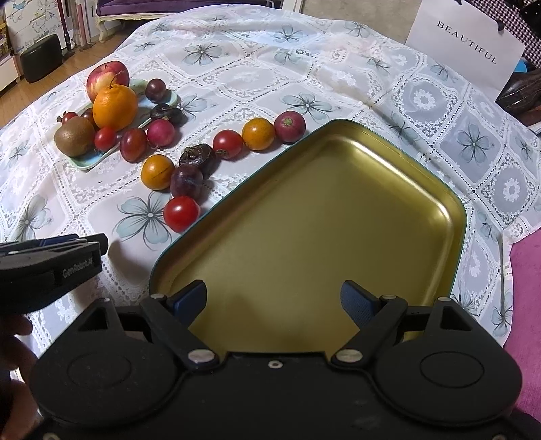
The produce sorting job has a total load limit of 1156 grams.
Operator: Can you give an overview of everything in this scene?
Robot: A large, empty gold tray sits on a pale cloth with a floral pattern, with small round fruits or vegetables in red, orange and dark purple lying beside it and more piled on a plate. A black gripper reaches in from the bottom edge, and a white sheet with printed letters is at the upper right.
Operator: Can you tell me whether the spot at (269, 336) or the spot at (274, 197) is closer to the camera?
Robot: spot at (269, 336)
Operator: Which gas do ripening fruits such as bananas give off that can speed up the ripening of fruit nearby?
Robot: They give off ethylene gas.
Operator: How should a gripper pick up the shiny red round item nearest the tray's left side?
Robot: Close on it gently from both sides so it isn't squashed and doesn't roll away.
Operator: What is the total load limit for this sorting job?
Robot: The total load limit is 1156 grams.
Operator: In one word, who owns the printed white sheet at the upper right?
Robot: Unknown
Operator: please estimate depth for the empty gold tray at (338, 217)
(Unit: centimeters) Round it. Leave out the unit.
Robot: 25
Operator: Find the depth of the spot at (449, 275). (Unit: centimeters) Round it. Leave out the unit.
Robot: 20
